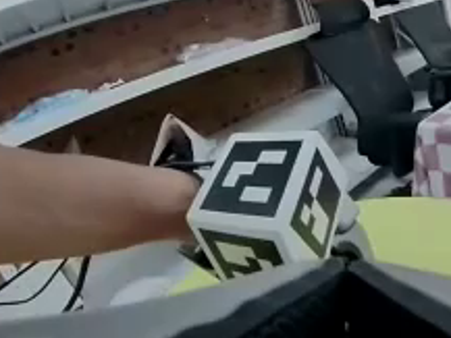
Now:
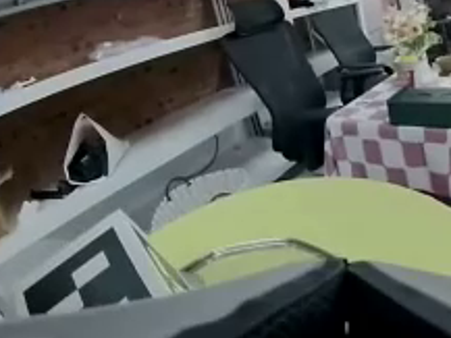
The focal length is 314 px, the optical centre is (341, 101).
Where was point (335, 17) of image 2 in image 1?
[422, 14]
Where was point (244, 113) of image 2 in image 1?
[329, 113]
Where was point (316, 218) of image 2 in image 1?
[414, 248]
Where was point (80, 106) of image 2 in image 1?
[168, 106]
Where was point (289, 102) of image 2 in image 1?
[375, 104]
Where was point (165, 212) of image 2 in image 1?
hidden
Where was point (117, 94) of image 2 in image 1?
[205, 94]
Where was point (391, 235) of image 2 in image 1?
out of view
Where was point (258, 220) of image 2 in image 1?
hidden
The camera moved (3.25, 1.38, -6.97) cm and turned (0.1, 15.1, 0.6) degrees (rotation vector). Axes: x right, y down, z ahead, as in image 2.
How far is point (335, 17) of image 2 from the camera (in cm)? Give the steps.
In image 1: (422, 14)
Lens distortion: small
Without the rotation = (422, 14) rotated by (-0.1, -15.1, -0.6) degrees = (337, 17)
Disparity in x = 337 - 335 = 2 px, too small to triangulate
Estimated depth: about 215.2 cm
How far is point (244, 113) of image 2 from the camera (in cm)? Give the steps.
In image 1: (329, 113)
Lens distortion: small
Without the rotation = (329, 113) rotated by (-0.1, -15.1, -0.6) degrees = (243, 115)
Disparity in y = 115 - 113 = 2 px, too small to triangulate
Estimated depth: about 167.9 cm
